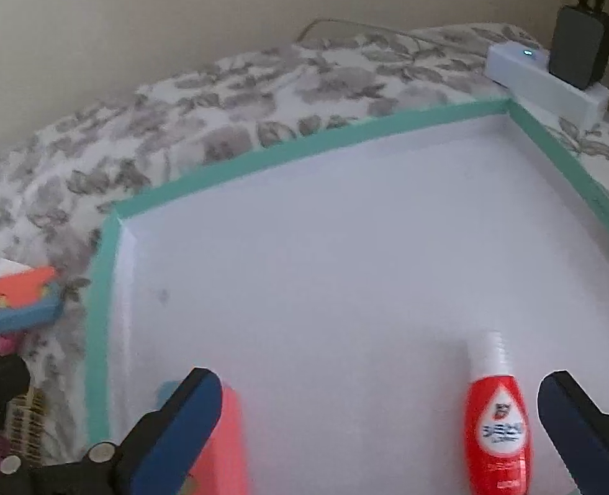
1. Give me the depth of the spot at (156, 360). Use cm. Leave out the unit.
19.4
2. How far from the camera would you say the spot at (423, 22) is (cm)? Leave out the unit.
41.5
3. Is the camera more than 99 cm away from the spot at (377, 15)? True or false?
false
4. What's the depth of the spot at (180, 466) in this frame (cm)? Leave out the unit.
8.2
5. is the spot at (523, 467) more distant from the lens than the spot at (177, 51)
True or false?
false
